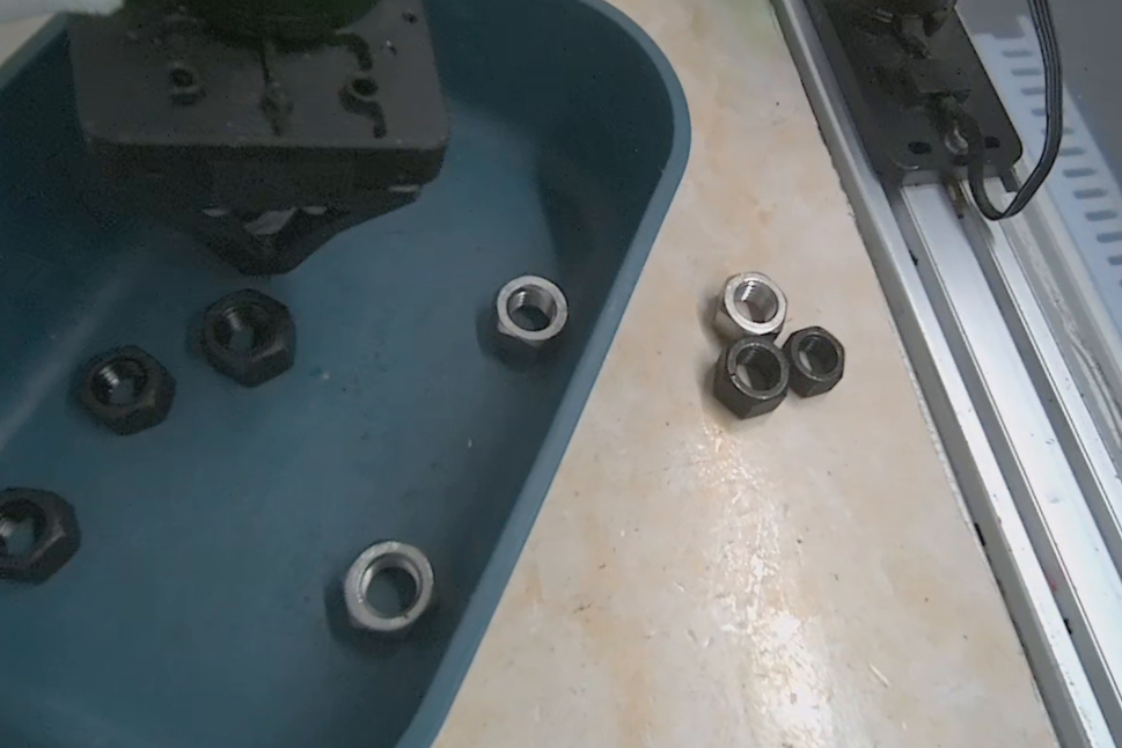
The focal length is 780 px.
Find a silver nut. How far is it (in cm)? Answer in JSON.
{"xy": [750, 302], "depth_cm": 28.5}
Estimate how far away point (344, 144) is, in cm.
15.9
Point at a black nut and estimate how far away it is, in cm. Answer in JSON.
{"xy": [24, 539], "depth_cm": 20.7}
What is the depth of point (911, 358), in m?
0.297
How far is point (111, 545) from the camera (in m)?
0.212
